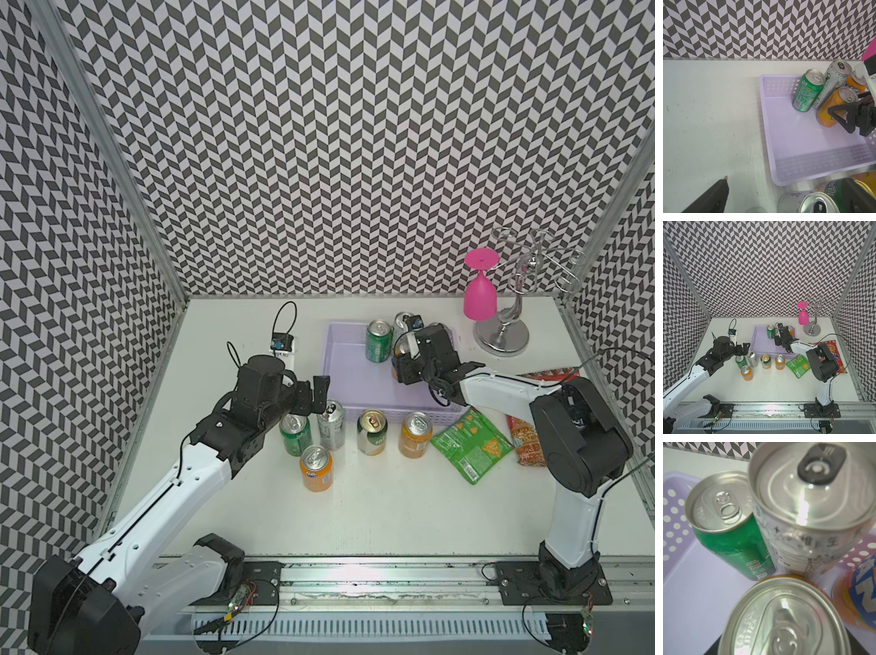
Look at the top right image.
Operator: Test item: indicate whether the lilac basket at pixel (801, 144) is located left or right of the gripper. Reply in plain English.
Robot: Relative to the gripper, the lilac basket at pixel (801, 144) is on the right.
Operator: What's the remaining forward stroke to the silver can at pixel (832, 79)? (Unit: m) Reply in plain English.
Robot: The fingertips would draw even with the silver can at pixel (832, 79) after a forward move of 0.249 m.
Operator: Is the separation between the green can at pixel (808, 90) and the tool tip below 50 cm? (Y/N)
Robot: Y
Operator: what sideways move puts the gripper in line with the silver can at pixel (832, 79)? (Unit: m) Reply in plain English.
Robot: I need to move sideways to line up with the silver can at pixel (832, 79), and the move is 0.139 m right.
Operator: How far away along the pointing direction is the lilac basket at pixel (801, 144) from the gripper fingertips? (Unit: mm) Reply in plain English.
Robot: In the pointing direction, the distance still to close between the jaws and the lilac basket at pixel (801, 144) is 204 mm.
